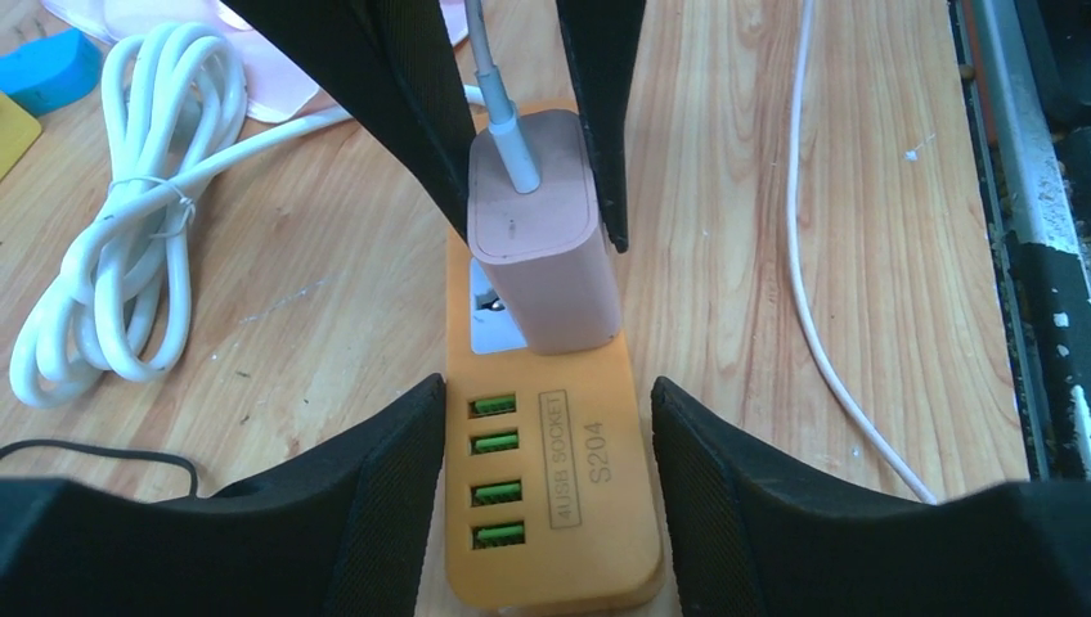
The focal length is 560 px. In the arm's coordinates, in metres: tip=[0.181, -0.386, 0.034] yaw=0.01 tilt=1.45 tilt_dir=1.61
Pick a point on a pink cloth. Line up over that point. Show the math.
Pink cloth: at (286, 93)
Spot straight below the gripper: (552, 382)
Gap right in the picture: about -0.142 m
Gap up in the picture: about 0.173 m
Picture right, in the arm's axes = (cos(yaw), sin(yaw)) = (cos(0.01), sin(0.01)) = (1.000, 0.010)
Picture up, in the arm's axes = (-sin(yaw), cos(yaw)) = (-0.010, 1.000)
Move = gap right * picture right + gap up * picture up = -0.142 * (1.000, 0.010) + 0.173 * (-0.010, 1.000) = (-0.144, 0.172) m
Target = tip + move = (0.181, -0.386) + (-0.144, 0.172) = (0.037, -0.214) m
Length of the move = sqrt((-0.144)^2 + 0.172^2) = 0.224 m
Already lined up (within 0.02 m)? 0.224 >= 0.02, so no
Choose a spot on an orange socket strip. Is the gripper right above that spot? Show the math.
Orange socket strip: at (555, 540)
Spot straight below the gripper: (552, 382)
Gap right in the picture: about 0.003 m
Gap up in the picture: about -0.041 m
Picture right, in the arm's axes = (cos(yaw), sin(yaw)) = (cos(0.01), sin(0.01)) = (1.000, 0.010)
Picture up, in the arm's axes = (-sin(yaw), cos(yaw)) = (-0.010, 1.000)
Move = gap right * picture right + gap up * picture up = 0.003 * (1.000, 0.010) + (-0.041) * (-0.010, 1.000) = (0.003, -0.041) m
Target = tip + move = (0.181, -0.386) + (0.003, -0.041) = (0.184, -0.427) m
Length of the move = sqrt(0.003^2 + (-0.041)^2) = 0.041 m
Lined up (within 0.02 m)? 0.041 >= 0.02, so no
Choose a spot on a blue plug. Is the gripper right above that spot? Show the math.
Blue plug: at (50, 71)
Spot straight below the gripper: (552, 382)
Gap right in the picture: about -0.298 m
Gap up in the picture: about 0.217 m
Picture right, in the arm's axes = (cos(yaw), sin(yaw)) = (cos(0.01), sin(0.01)) = (1.000, 0.010)
Picture up, in the arm's axes = (-sin(yaw), cos(yaw)) = (-0.010, 1.000)
Move = gap right * picture right + gap up * picture up = -0.298 * (1.000, 0.010) + 0.217 * (-0.010, 1.000) = (-0.300, 0.214) m
Target = tip + move = (0.181, -0.386) + (-0.300, 0.214) = (-0.119, -0.172) m
Length of the move = sqrt((-0.300)^2 + 0.214^2) = 0.369 m
Lined up (within 0.02 m)? 0.369 >= 0.02, so no
